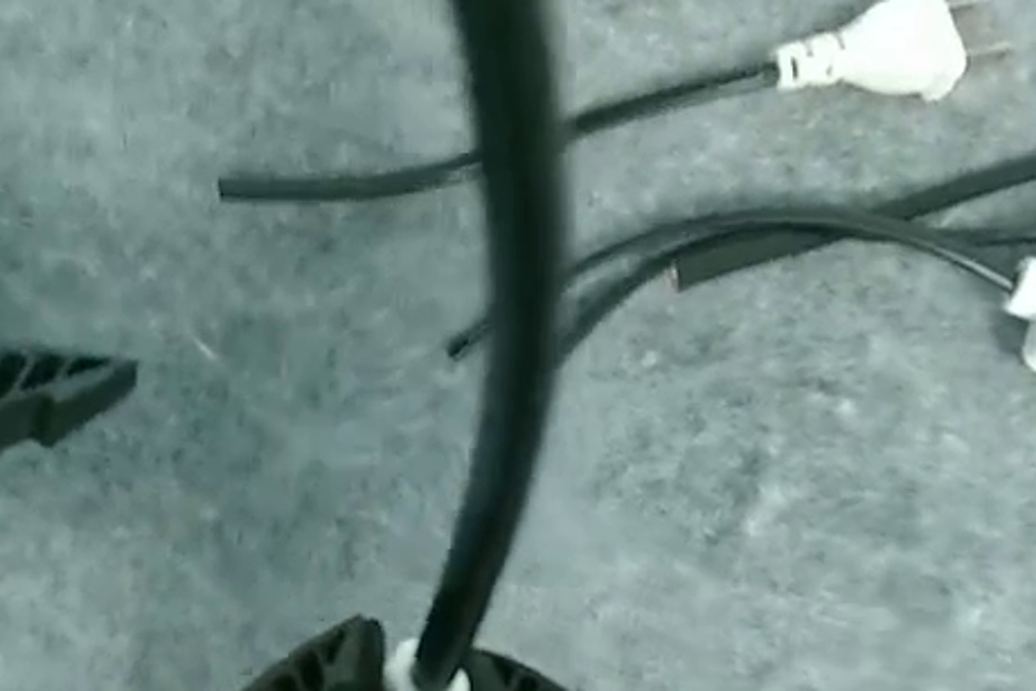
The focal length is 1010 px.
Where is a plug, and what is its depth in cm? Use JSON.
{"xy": [901, 48], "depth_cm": 21.6}
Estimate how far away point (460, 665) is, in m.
0.118
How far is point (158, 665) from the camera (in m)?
0.223
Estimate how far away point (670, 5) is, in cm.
23.6
